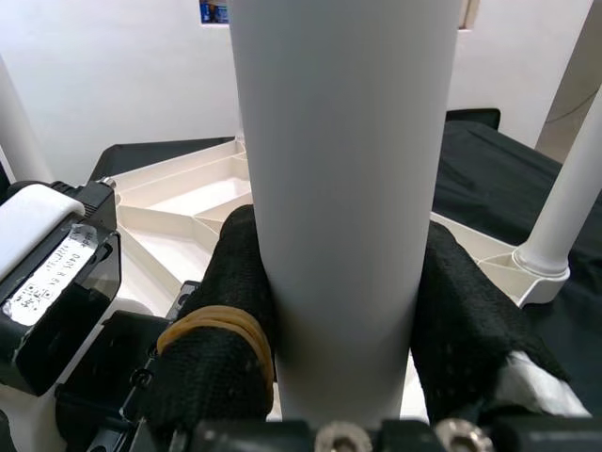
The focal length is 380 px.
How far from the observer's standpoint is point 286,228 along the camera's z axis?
61 millimetres

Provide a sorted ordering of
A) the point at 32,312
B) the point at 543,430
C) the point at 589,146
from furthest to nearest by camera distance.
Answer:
the point at 589,146 → the point at 32,312 → the point at 543,430

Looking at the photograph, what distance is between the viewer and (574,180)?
1.095 ft

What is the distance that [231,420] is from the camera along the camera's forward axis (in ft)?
0.202

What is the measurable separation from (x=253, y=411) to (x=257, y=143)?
0.042 meters

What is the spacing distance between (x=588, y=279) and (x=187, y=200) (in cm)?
48.2

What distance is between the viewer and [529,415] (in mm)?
60

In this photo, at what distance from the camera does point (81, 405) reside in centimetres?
11.9

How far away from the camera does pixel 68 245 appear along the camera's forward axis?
3.59 inches

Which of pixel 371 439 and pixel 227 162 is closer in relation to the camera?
pixel 371 439

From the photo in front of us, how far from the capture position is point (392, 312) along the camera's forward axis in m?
0.068

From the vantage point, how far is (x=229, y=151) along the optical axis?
2.005ft

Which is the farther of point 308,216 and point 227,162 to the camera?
point 227,162

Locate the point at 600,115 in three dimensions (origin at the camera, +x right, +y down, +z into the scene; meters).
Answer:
(0.249, -0.087, 0.315)

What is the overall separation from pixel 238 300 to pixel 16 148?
0.461 meters

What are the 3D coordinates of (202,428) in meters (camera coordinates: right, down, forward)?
(-0.014, 0.029, 0.054)

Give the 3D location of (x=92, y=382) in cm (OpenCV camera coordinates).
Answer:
(-6.6, 5.2, 12.4)

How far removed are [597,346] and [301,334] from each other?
1.293 feet

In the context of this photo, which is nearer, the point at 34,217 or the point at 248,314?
the point at 248,314

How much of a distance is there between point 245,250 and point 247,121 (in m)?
0.024

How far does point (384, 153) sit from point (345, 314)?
0.028m

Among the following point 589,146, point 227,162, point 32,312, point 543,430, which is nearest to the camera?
point 543,430

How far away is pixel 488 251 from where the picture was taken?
0.425m
